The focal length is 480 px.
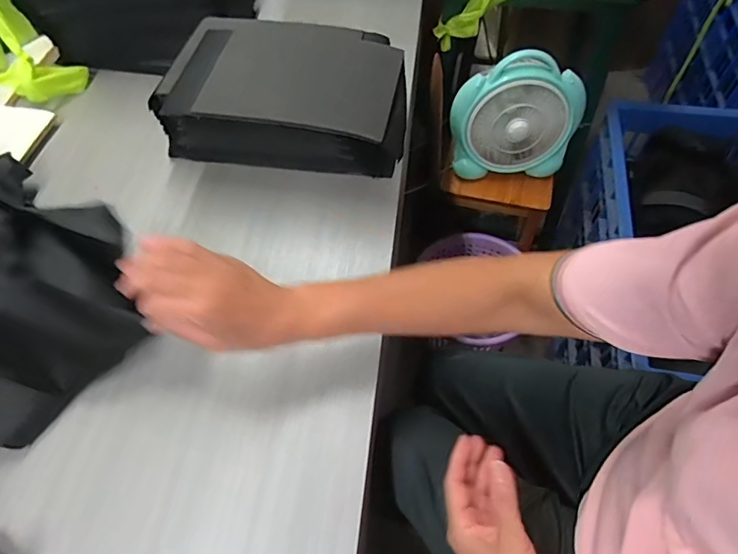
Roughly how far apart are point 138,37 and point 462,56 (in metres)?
1.171

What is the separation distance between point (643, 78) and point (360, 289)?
1.753 metres

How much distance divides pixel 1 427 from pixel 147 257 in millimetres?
235

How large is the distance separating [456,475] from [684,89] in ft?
4.840

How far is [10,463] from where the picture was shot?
46.0 centimetres

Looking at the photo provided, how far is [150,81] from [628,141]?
940 millimetres

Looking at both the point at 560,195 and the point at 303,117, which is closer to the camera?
the point at 303,117

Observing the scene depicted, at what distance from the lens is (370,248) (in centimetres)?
56.1

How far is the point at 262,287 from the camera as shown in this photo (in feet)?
1.365

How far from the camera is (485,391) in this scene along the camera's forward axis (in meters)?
0.654

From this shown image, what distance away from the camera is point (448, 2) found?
868mm

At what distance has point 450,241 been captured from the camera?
1125 millimetres

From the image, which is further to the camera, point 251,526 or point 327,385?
point 327,385

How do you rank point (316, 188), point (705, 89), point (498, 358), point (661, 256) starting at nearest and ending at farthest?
1. point (661, 256)
2. point (316, 188)
3. point (498, 358)
4. point (705, 89)

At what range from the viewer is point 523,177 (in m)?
0.981

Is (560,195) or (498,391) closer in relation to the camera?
(498,391)

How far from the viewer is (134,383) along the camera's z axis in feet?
1.632

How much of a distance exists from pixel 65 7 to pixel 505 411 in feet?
2.582

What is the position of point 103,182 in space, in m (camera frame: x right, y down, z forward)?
(-0.353, -0.126, 0.641)

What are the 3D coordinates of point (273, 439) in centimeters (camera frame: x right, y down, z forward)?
(-9.3, 15.8, 47.4)

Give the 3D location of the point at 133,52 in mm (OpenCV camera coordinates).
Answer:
(-344, -328, 701)

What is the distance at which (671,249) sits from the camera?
12.17 inches

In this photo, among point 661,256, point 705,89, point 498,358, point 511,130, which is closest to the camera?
point 661,256
